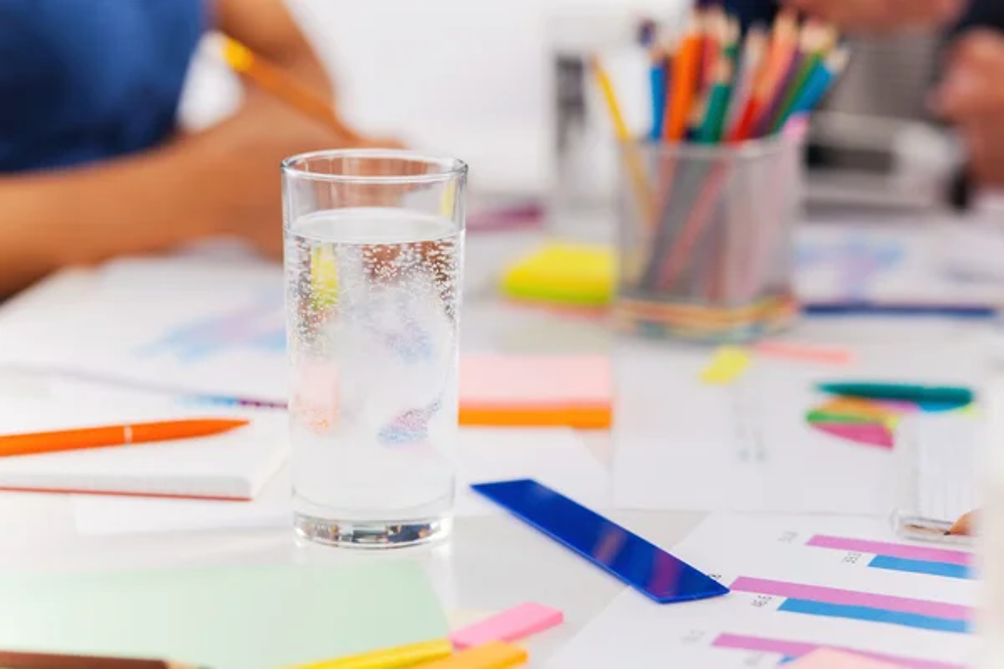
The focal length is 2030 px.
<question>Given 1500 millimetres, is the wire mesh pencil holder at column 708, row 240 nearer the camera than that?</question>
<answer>Yes.</answer>
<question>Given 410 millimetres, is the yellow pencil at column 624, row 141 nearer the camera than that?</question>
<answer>No.</answer>
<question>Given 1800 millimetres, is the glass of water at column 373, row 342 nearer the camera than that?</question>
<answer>Yes.</answer>
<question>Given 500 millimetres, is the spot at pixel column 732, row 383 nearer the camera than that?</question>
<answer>No.</answer>
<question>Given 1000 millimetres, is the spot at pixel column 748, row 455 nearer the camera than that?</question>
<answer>Yes.</answer>
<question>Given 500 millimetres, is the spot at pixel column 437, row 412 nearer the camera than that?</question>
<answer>No.</answer>
